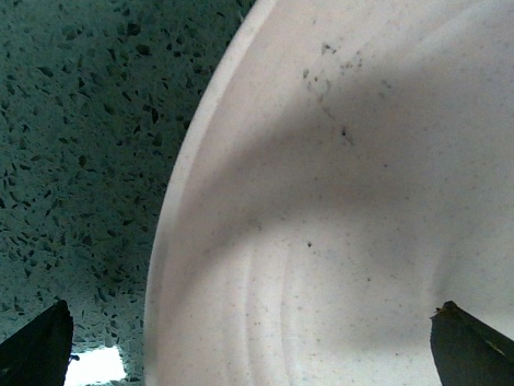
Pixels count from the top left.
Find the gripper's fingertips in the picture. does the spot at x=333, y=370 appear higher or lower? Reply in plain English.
The spot at x=333, y=370 is lower in the picture.
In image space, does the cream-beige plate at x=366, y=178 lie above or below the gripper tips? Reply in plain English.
In the photo, the cream-beige plate at x=366, y=178 is above the gripper tips.
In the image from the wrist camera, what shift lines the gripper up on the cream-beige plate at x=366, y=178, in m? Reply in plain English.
Shift it 0.028 metres right and 0.027 metres up.
